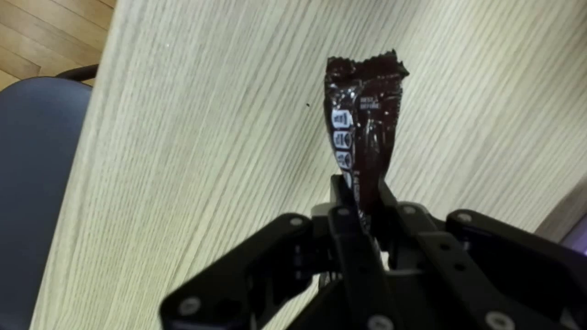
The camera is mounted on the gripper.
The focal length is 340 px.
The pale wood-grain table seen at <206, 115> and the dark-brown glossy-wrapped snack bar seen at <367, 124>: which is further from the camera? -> The pale wood-grain table sits farther back.
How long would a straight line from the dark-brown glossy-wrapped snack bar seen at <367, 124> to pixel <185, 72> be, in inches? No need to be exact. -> Estimated: 6 in.
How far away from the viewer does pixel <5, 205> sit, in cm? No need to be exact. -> 54 cm from the camera.
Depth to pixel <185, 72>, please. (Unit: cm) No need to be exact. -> 23 cm, roughly.
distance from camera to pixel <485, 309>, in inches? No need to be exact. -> 3 in or so.
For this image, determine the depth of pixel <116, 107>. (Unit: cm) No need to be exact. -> It's 24 cm away.
